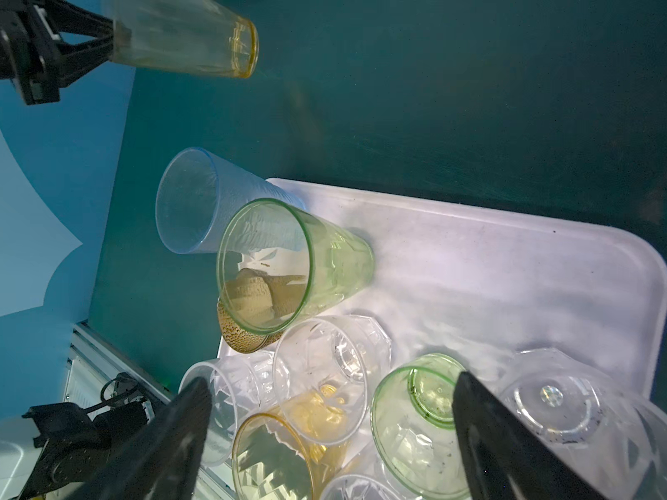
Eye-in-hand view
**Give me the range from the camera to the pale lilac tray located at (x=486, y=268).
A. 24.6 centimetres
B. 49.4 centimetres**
A

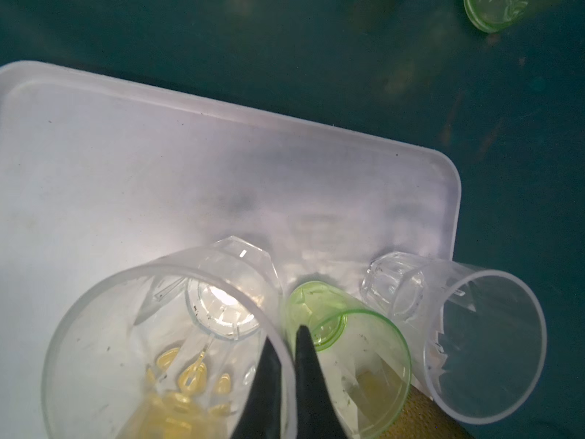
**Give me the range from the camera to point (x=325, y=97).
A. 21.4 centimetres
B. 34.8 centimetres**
A

